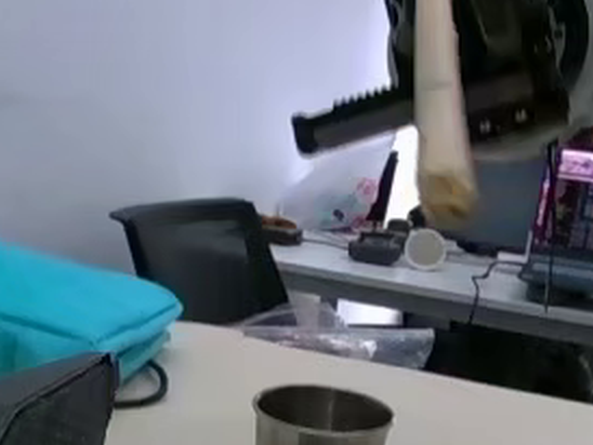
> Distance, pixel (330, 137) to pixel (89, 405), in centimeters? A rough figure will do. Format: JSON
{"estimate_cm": 17}
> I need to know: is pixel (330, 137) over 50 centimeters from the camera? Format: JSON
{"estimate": false}
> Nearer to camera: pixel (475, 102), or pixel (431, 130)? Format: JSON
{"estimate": "pixel (431, 130)"}
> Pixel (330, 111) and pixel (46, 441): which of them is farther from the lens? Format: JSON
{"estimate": "pixel (330, 111)"}
